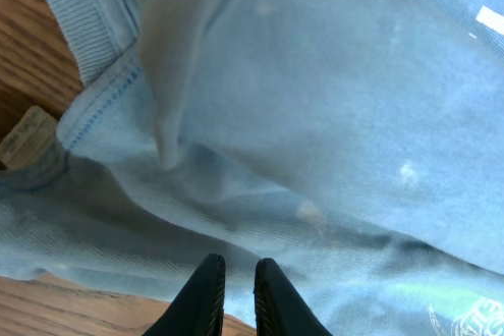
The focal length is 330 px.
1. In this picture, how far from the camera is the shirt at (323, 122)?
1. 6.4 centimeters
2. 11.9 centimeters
2. 11.9 centimeters
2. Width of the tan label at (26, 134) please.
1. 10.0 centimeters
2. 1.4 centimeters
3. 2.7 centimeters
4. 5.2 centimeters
2. 1.4 centimeters
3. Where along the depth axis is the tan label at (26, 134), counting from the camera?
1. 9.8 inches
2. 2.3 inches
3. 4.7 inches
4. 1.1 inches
3. 4.7 inches
